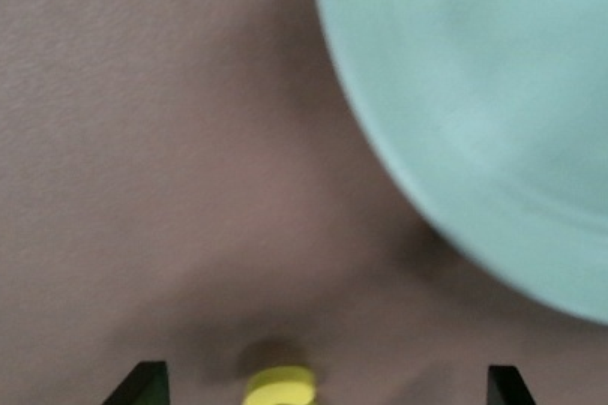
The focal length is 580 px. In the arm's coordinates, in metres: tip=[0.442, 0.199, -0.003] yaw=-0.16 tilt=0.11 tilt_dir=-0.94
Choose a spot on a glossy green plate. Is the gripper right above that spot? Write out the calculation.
Glossy green plate: at (583, 3)
Spot straight below the gripper: (332, 368)
Offset right in the picture ≈ 0.066 m
Offset up in the picture ≈ 0.103 m
Picture right, in the arm's axes = (cos(yaw), sin(yaw)) = (cos(-0.16), sin(-0.16)) = (0.987, -0.159)
Picture up, in the arm's axes = (-sin(yaw), cos(yaw)) = (0.159, 0.987)
Move = offset right × picture right + offset up × picture up = 0.066 × (0.987, -0.159) + 0.103 × (0.159, 0.987) = (0.082, 0.091) m
Target = tip + move = (0.442, 0.199) + (0.082, 0.091) = (0.524, 0.290) m
Length of the move = √(0.082² + 0.091²) = 0.122 m
Lined up (within 0.02 m)? 0.122 ≥ 0.02, so no
